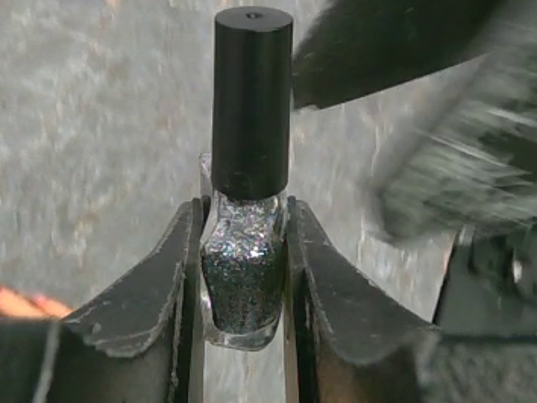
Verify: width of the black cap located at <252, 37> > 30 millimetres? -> No
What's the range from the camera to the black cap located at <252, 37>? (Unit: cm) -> Around 10.2 centimetres
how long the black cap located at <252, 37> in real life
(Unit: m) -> Around 0.036 metres
